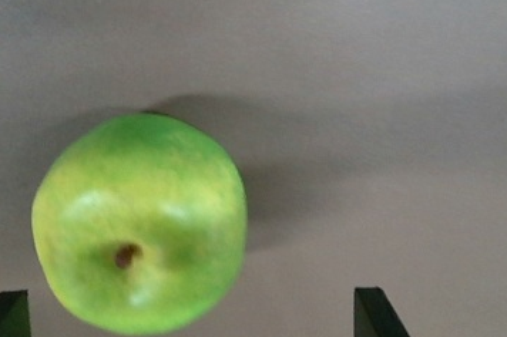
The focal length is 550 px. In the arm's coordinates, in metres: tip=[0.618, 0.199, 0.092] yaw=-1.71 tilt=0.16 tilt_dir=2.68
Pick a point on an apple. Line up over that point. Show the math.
Apple: at (141, 206)
Where the gripper would land: (200, 249)
Offset right in the picture ~ -0.020 m
Offset up in the picture ~ 0.017 m
Picture right, in the arm's axes = (cos(yaw), sin(yaw)) = (cos(-1.71), sin(-1.71)) = (-0.139, -0.990)
Picture up, in the arm's axes = (-sin(yaw), cos(yaw)) = (0.990, -0.139)
Move = offset right * picture right + offset up * picture up = -0.020 * (-0.139, -0.990) + 0.017 * (0.990, -0.139) = (0.020, 0.017) m
Goal = tip + move = (0.618, 0.199) + (0.020, 0.017) = (0.638, 0.216) m
Distance to move = sqrt(0.020**2 + 0.017**2) = 0.026 m
Lined up to begin with (within 0.02 m)? 0.026 >= 0.02, so no
